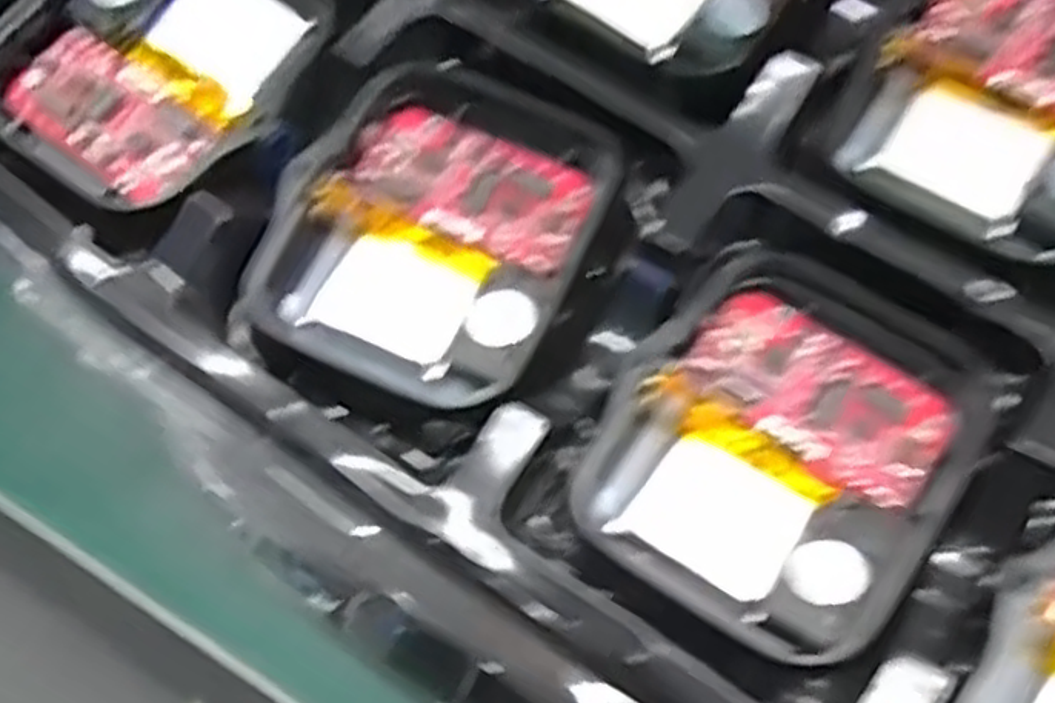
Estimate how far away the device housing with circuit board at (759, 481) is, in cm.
11.1
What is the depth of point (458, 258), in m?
0.119
